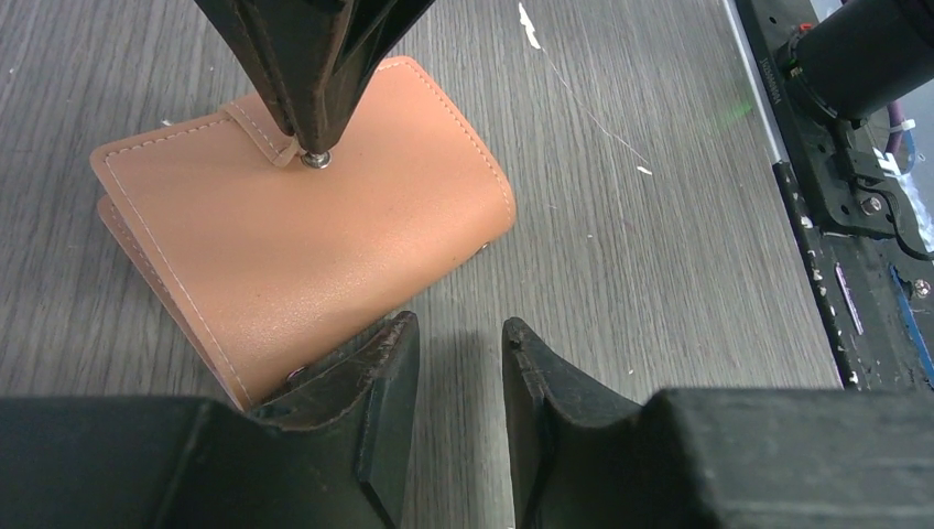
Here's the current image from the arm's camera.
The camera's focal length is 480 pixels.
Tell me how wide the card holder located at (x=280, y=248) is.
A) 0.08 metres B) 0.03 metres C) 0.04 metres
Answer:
A)
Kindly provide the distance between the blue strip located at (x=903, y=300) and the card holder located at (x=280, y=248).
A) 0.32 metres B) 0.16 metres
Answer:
A)
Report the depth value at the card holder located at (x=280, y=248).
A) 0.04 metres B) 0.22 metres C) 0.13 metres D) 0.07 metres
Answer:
C)
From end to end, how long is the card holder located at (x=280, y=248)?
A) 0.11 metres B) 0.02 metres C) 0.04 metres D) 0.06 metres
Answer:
A)
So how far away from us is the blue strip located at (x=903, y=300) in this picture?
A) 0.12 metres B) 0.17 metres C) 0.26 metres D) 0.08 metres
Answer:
C)
